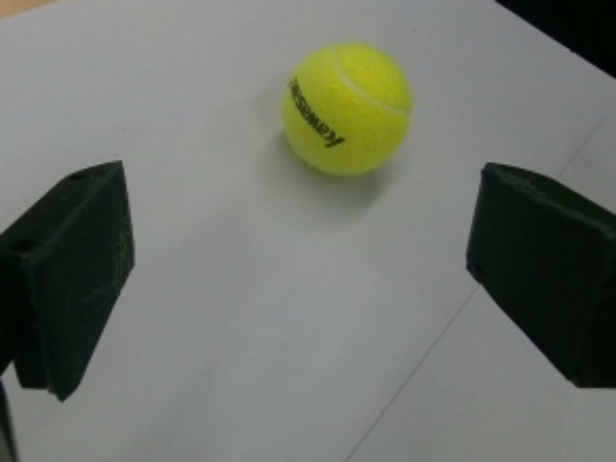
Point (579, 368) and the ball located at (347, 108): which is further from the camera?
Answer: ball located at (347, 108)
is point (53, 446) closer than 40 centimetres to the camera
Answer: Yep.
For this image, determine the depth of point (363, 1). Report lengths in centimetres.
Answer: 36.6
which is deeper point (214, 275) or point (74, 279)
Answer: point (214, 275)
